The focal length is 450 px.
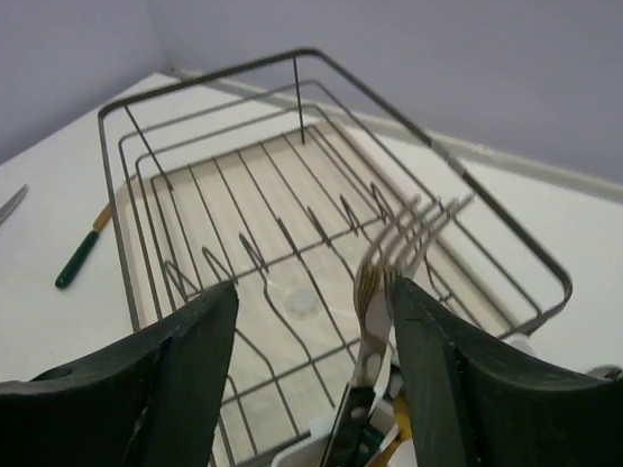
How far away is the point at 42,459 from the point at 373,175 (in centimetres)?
47.7

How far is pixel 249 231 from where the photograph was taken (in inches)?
18.50

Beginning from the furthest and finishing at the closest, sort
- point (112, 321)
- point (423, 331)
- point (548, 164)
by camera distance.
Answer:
1. point (548, 164)
2. point (112, 321)
3. point (423, 331)

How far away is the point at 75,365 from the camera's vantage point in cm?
8.3

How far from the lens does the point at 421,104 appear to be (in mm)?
602

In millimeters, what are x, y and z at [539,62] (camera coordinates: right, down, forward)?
(253, -190, 477)

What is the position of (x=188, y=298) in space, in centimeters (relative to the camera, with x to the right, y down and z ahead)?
(-11.8, 6.2, 43.1)

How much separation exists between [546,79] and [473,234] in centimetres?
19.7

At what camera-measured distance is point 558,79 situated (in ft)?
1.565

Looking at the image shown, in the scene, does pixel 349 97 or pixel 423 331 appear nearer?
pixel 423 331

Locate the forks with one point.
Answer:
[386, 261]

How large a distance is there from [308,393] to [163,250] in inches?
9.01

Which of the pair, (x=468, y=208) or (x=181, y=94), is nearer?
(x=468, y=208)

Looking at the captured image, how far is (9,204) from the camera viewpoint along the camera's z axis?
0.593 m

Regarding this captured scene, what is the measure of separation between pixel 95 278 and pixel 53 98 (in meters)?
0.398

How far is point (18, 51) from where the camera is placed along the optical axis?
0.659m

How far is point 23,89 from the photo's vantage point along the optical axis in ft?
2.239

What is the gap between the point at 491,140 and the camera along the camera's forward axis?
0.576 metres
